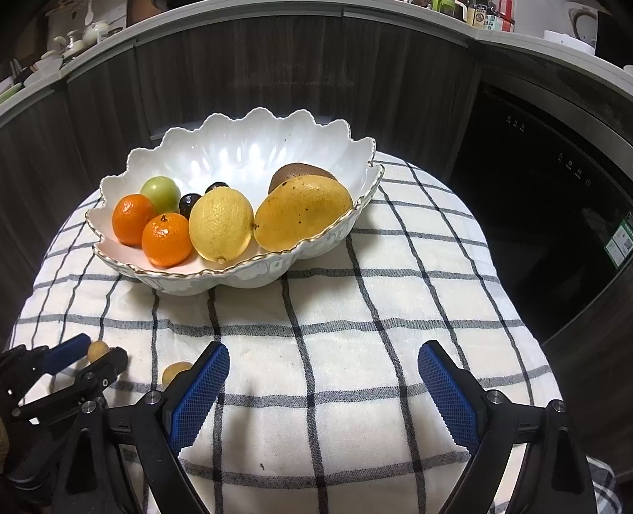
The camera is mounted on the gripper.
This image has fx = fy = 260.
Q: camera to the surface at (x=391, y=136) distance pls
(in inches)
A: 27.5 in
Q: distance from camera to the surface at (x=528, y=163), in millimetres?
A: 387 mm
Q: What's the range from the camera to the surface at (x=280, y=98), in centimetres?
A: 61.5 cm
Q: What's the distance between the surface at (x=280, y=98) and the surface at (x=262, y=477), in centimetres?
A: 76.7 cm
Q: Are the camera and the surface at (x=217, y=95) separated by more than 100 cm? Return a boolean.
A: false
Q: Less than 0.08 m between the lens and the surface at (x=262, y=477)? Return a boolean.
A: false
